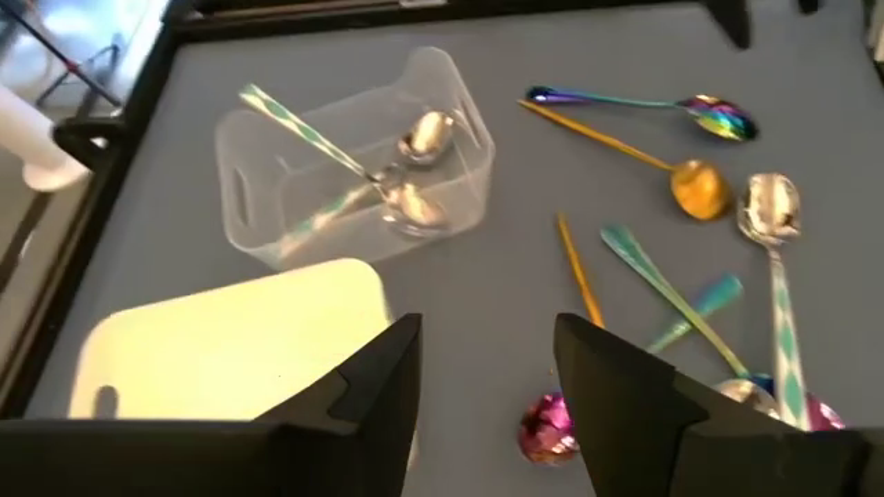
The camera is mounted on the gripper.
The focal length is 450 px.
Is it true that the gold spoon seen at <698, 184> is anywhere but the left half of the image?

yes

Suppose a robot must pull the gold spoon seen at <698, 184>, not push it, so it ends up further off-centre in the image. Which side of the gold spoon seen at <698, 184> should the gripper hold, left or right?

right

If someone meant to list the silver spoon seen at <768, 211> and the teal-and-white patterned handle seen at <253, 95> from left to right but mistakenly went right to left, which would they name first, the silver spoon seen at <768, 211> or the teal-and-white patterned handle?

the silver spoon

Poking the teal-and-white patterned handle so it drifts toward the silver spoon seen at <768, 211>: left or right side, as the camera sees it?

left

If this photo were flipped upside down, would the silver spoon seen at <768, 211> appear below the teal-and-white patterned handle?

no

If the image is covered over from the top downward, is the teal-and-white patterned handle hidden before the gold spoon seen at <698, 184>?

yes

